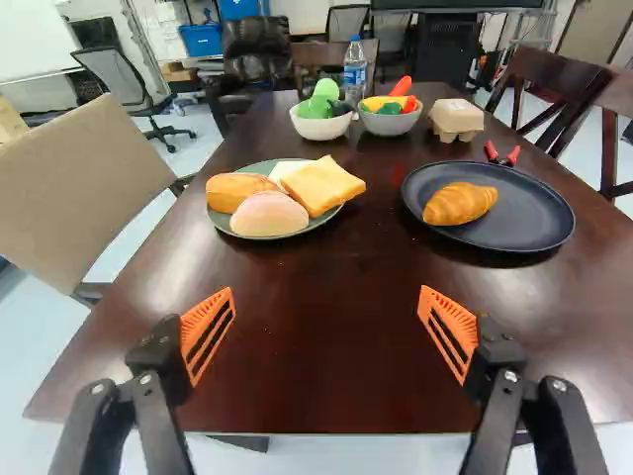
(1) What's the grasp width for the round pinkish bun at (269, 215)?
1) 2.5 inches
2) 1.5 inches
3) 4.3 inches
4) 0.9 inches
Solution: 1) 2.5 inches
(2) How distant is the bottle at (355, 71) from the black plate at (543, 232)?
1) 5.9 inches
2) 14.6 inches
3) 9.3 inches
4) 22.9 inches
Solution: 4) 22.9 inches
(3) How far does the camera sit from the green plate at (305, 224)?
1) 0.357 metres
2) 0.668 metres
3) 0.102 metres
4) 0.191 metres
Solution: 1) 0.357 metres
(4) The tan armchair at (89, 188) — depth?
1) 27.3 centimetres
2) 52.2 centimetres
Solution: 2) 52.2 centimetres
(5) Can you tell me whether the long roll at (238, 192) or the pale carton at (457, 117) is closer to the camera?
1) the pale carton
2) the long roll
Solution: 2) the long roll
